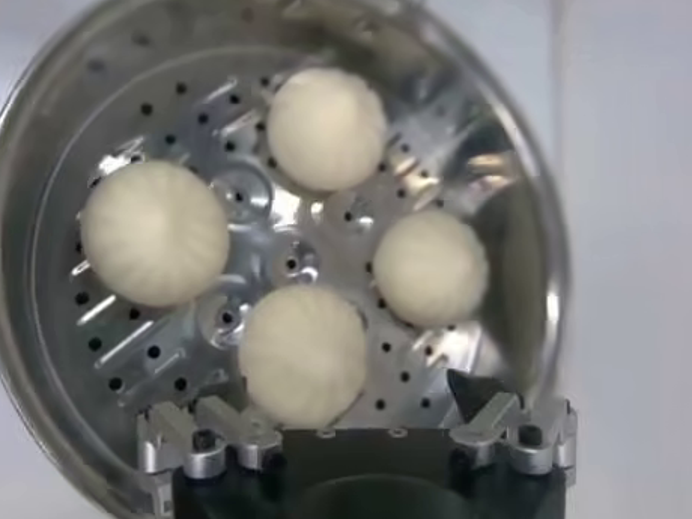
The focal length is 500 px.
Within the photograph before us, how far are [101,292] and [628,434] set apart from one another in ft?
1.542

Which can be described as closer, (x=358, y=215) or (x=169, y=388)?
(x=169, y=388)

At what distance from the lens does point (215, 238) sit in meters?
0.252

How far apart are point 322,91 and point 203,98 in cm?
7.5

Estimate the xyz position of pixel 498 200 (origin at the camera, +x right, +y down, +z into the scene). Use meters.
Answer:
(0.095, -0.037, 0.315)

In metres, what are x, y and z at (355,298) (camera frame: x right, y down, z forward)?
(0.006, 0.024, 0.305)

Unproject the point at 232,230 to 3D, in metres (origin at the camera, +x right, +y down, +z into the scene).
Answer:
(-0.067, -0.017, 0.289)

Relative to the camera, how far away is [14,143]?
0.654ft

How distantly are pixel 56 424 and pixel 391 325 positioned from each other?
7.37 inches

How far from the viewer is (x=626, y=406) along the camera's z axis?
18.72 inches

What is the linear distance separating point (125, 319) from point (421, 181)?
199mm

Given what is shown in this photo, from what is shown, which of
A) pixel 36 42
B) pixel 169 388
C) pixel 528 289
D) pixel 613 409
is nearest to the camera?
pixel 169 388

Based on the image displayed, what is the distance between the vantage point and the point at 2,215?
0.638 ft

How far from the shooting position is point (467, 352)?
319 mm

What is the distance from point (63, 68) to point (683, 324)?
519 millimetres

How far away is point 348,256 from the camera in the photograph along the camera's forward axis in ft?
1.006

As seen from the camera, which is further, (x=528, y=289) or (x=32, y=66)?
(x=528, y=289)

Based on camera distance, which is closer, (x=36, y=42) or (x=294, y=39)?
(x=294, y=39)

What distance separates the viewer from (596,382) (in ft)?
1.659

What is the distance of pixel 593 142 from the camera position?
0.566m

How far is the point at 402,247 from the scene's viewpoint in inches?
11.60

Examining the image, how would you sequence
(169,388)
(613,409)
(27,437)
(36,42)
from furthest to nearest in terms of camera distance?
(613,409)
(36,42)
(27,437)
(169,388)

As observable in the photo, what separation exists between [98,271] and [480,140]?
0.763ft
